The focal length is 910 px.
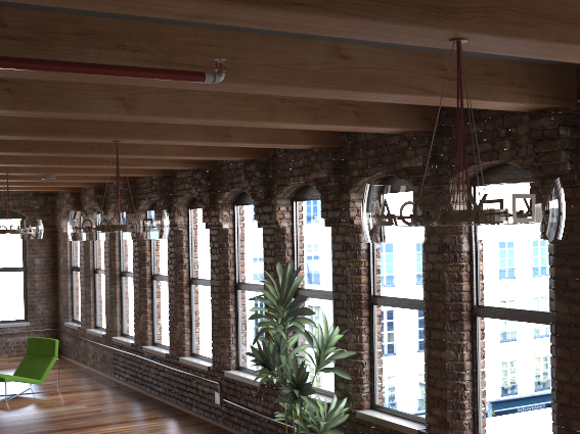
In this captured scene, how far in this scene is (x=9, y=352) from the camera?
1738 cm

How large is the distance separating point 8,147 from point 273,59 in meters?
4.42

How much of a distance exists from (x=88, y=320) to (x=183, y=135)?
363 inches

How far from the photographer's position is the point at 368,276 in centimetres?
836

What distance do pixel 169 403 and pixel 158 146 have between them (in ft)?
15.4

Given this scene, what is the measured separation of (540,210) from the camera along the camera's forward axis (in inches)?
129

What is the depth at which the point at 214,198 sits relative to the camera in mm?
10968

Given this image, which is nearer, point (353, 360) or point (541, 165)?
point (541, 165)

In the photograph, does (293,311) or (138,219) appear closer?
(138,219)

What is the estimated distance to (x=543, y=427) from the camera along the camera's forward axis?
21.0 ft

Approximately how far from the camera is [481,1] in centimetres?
354

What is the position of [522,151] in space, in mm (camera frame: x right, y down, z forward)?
(1620, -457, 6254)

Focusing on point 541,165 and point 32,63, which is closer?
point 32,63

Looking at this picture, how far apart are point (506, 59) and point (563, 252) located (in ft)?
4.53

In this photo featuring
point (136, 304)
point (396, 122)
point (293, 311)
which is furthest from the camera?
point (136, 304)

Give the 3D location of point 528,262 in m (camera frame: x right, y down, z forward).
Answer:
(1.74, 0.34, 6.55)

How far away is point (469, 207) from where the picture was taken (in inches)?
127

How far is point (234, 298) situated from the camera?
10.9 meters

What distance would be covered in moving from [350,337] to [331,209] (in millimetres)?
1213

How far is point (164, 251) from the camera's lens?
13156 millimetres

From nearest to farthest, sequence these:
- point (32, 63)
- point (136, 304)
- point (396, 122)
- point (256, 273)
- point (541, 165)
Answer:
point (32, 63) → point (541, 165) → point (396, 122) → point (256, 273) → point (136, 304)

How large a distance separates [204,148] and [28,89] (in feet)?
12.4

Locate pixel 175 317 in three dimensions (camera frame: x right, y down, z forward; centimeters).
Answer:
(-154, 135, 1228)
